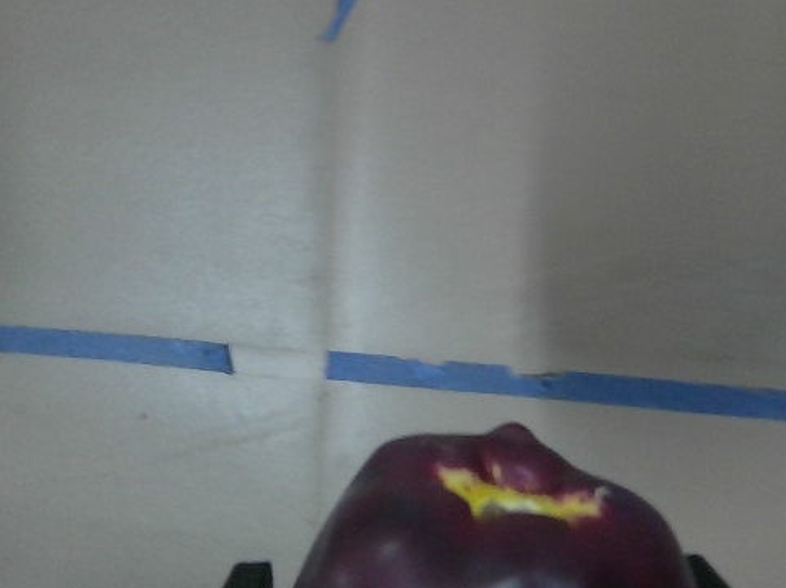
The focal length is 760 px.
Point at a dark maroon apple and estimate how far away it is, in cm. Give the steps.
Pixel: (479, 572)
Edges: (304, 564), (685, 564)
Apparent size = 685 − 304 = 381 px
Physical size ≈ 7.4 cm
Distance = focal length × physical size ÷ apparent size = 760 × 7.4 ÷ 381 = 14.8 cm
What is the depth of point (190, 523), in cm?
27.4
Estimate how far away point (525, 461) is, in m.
0.155
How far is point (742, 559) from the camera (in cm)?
24.3
